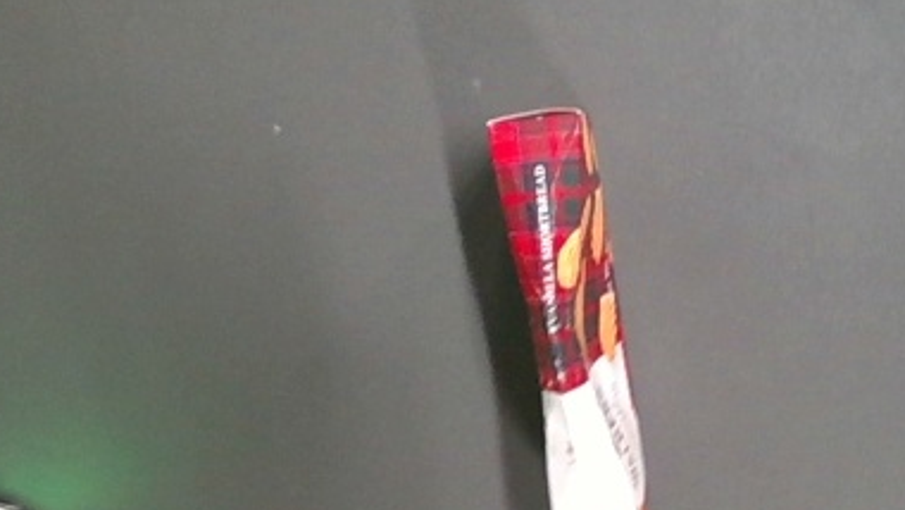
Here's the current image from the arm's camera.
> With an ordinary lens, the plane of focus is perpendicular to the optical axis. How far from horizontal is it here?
10 degrees.
